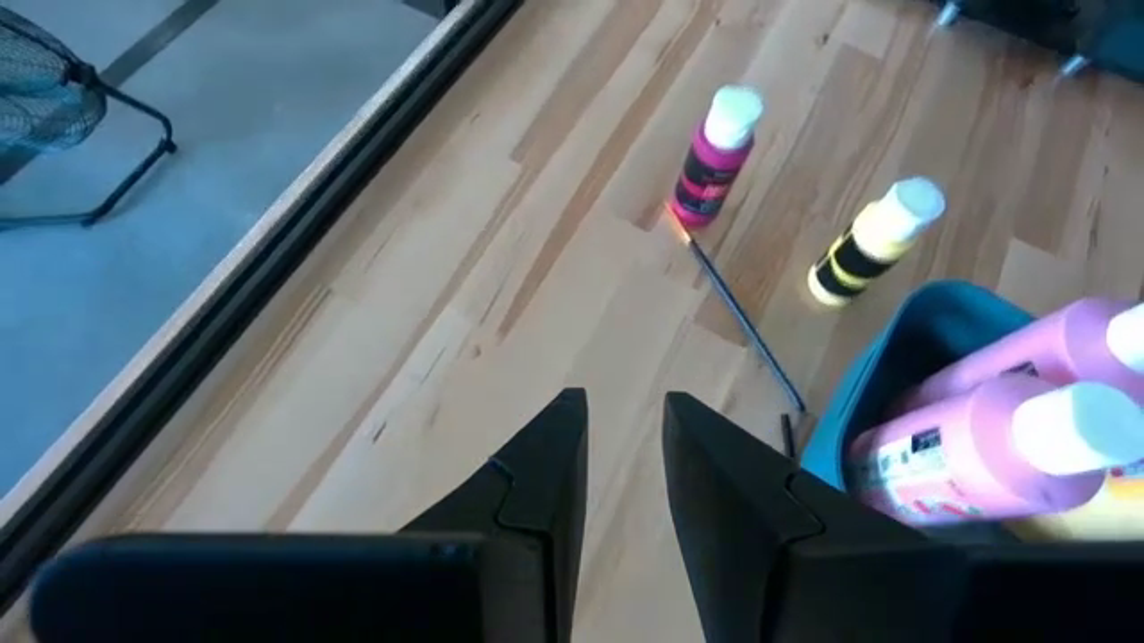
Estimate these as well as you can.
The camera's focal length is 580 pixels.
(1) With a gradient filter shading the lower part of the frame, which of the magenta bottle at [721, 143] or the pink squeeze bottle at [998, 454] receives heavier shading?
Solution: the pink squeeze bottle
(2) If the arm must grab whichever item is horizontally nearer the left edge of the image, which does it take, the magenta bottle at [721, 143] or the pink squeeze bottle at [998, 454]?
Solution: the magenta bottle
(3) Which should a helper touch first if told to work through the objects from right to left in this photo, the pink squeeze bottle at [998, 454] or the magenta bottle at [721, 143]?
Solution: the pink squeeze bottle
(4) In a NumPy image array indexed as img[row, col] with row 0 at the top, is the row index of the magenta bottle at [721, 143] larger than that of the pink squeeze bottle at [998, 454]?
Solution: no
